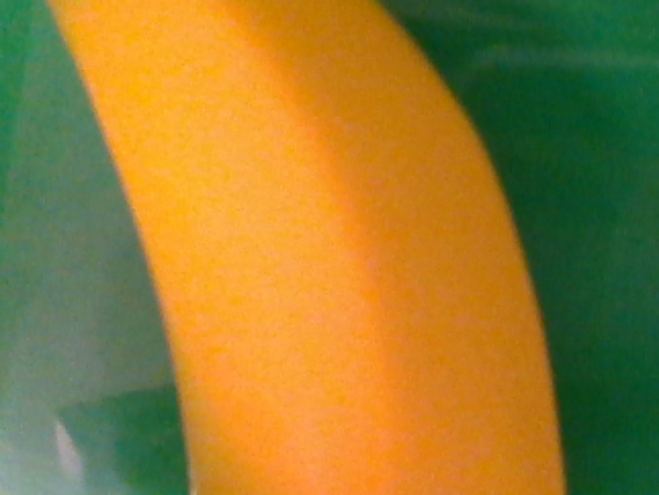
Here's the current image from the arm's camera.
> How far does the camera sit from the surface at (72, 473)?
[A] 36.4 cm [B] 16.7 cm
[B] 16.7 cm
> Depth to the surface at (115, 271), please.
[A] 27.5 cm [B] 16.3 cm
[B] 16.3 cm
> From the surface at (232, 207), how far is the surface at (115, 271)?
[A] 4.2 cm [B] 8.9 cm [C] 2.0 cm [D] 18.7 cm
[A] 4.2 cm
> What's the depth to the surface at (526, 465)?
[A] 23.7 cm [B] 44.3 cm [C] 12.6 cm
[C] 12.6 cm
